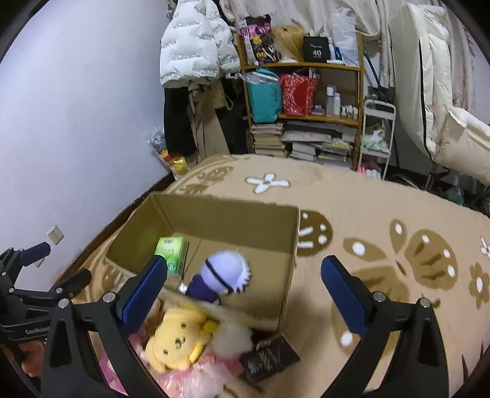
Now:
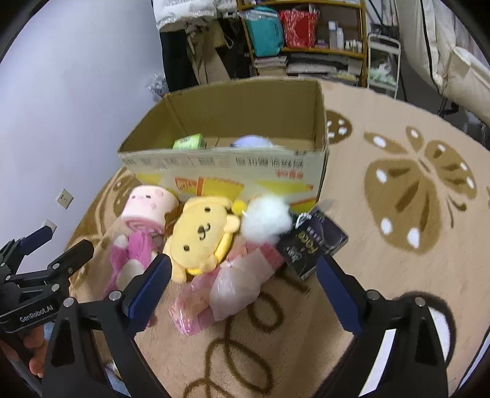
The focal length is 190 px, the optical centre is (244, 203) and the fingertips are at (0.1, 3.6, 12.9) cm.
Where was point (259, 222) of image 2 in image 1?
[225, 344]
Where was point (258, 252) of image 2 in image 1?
[222, 365]
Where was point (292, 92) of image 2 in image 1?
[271, 215]
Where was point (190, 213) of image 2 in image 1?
[169, 324]
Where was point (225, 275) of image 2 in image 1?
[196, 376]
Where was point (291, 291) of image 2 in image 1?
[250, 390]
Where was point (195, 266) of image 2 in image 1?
[173, 363]
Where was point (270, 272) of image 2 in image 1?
[231, 378]
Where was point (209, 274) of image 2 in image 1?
[184, 372]
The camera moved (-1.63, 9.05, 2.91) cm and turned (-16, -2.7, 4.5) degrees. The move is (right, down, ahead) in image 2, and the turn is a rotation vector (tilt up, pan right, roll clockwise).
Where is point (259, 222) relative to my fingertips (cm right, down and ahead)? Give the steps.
In image 1: (225, 344)
Lens distortion: too large to triangulate
Depth ≈ 18.0 cm
Right of the camera = (x - centre x) * depth / focal length = (259 - 244) * 18.0 / 190 = 1.4 cm
Down from the camera = (y - centre y) * depth / focal length = (222 - 203) * 18.0 / 190 = 1.8 cm
Offset = (right, down, depth) - fingertips = (1.4, 1.8, 18.0) - (0.1, 3.6, 12.9) = (1.3, -1.8, 5.1) cm
Between the fingers? no
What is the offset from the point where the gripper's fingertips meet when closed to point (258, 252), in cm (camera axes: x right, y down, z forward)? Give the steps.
In image 1: (222, 365)
Lens distortion: too large to triangulate
Depth ≈ 17.3 cm
Right of the camera ≈ 1.4 cm
Down from the camera ≈ 4.7 cm
Offset = (right, down, depth) - fingertips = (1.4, 4.7, 17.3) - (0.1, 3.6, 12.9) = (1.3, 1.1, 4.4) cm
Between the fingers? no
